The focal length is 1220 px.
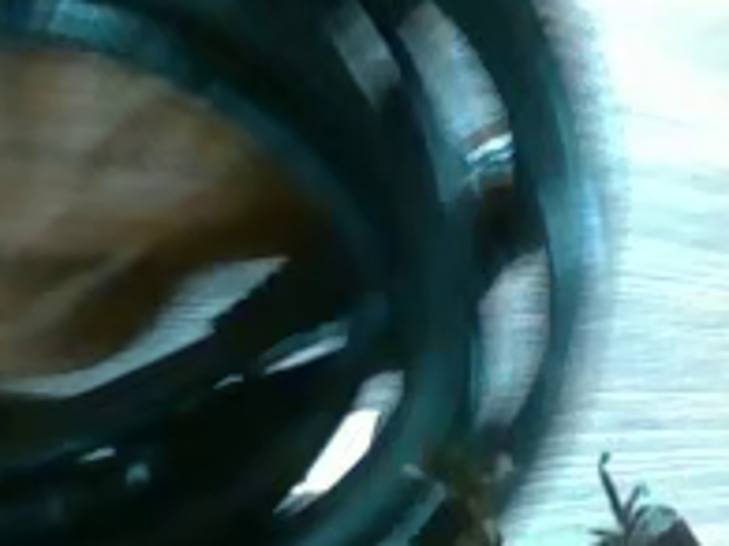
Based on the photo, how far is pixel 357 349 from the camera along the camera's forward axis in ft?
0.518

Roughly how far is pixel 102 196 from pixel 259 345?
26mm

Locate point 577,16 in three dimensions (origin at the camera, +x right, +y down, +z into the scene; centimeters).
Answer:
(3.3, -4.0, 18.5)

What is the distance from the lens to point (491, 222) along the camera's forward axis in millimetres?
160

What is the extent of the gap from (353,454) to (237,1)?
0.059 meters

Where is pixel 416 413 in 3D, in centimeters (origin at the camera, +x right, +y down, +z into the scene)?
(0.7, 1.7, 15.8)

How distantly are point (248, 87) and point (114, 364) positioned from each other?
0.134ft

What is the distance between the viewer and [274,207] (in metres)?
0.164

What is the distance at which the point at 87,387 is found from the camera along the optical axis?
0.158 meters

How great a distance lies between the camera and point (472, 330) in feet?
0.523

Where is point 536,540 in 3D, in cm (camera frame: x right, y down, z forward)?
(3.4, 5.1, 23.6)

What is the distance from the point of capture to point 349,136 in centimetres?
14.8

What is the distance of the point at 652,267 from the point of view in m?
0.223

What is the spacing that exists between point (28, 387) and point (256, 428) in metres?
0.027

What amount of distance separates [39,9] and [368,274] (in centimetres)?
5.0

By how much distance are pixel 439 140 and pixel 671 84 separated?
71 millimetres

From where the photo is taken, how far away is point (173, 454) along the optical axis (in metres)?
0.152

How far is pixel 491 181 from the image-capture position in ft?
0.521
